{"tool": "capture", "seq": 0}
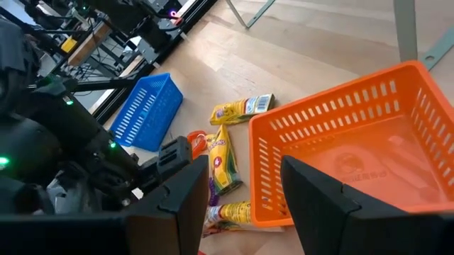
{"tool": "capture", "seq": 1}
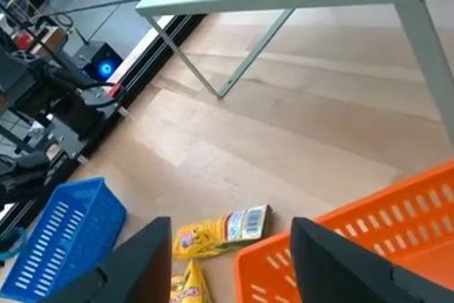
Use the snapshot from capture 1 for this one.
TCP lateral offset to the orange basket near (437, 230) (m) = right by 0.13
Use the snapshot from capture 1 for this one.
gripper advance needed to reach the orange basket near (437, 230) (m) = 0.11
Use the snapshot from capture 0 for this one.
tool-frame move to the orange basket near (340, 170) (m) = right by 0.10 / down by 0.06 / forward by 0.10
